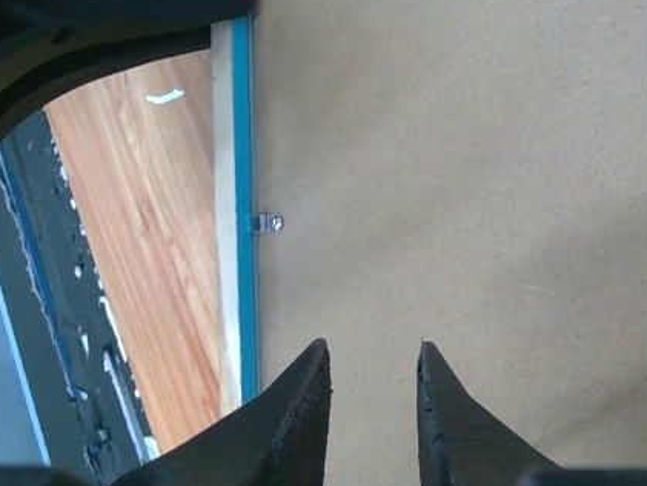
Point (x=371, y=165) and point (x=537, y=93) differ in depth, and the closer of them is point (x=537, y=93).
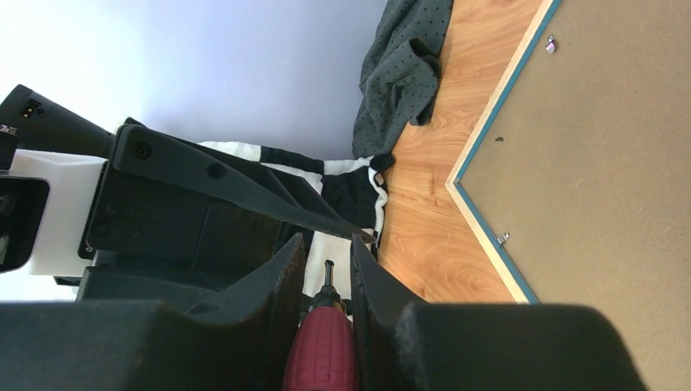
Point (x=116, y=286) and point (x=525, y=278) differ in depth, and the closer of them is point (x=116, y=286).
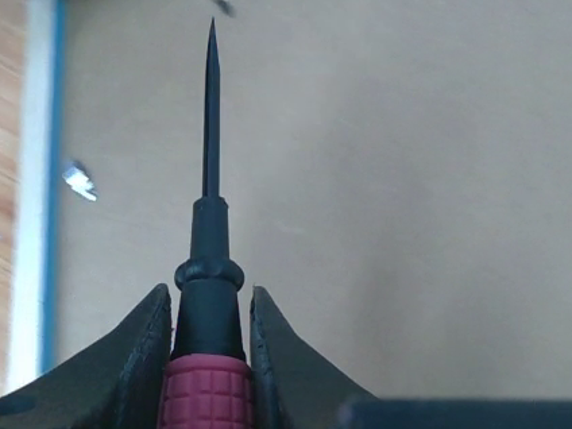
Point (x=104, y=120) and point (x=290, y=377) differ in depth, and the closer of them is point (x=290, y=377).
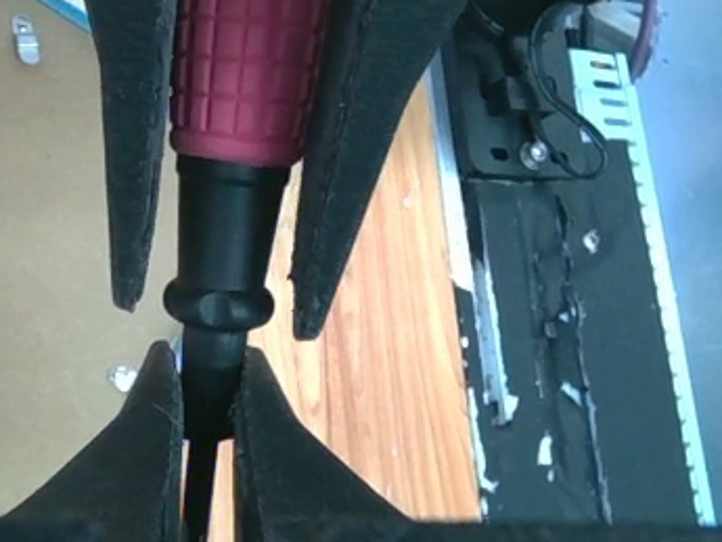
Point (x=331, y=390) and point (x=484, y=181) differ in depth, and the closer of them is point (x=331, y=390).
